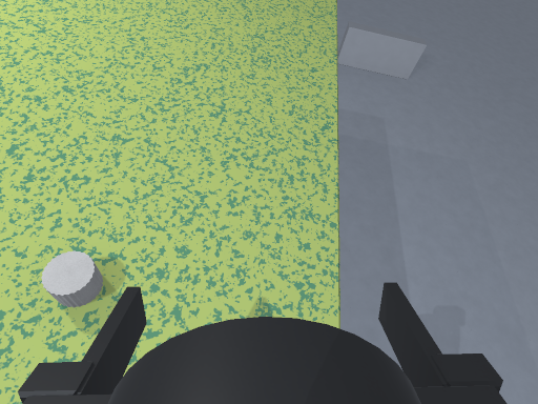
1. Fingertip proximity: point (x=29, y=205) or the cap located at (x=73, y=279)?
cap located at (x=73, y=279)
2. How should the TCP move vertically in its camera image, up or down, to point straight at point (x=248, y=37)?
up
3. How far off is point (x=120, y=79) from the hand's fingertips? (Unit: millimeters) Digits only.
312
